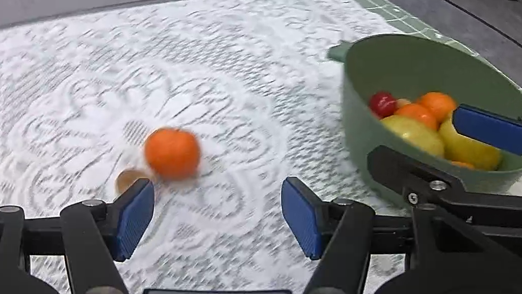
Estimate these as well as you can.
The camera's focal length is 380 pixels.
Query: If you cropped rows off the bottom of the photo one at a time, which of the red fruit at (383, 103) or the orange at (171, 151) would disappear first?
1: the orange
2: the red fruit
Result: 1
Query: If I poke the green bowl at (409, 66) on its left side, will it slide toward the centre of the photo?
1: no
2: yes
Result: 1
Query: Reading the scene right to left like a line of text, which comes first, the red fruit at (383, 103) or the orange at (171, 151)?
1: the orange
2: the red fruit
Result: 2
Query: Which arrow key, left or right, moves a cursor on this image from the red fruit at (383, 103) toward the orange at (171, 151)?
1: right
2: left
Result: 2
